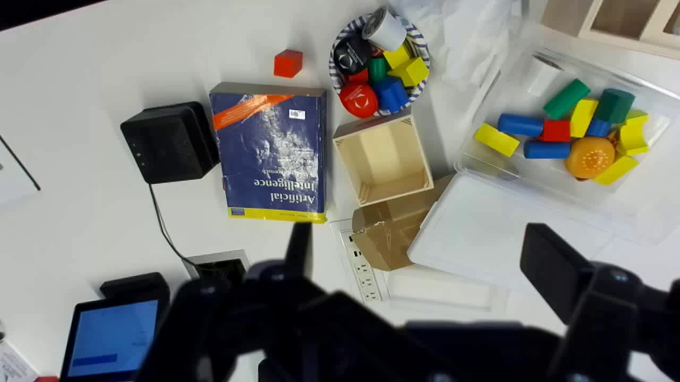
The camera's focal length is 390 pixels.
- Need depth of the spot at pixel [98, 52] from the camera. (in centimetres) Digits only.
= 64.8
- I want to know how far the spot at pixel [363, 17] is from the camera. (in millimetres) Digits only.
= 547
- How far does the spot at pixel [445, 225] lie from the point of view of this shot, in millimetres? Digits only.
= 630
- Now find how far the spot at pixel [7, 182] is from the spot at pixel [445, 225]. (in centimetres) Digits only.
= 85.9
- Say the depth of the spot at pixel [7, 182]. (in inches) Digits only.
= 30.9
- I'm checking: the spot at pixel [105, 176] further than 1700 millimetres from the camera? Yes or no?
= No.
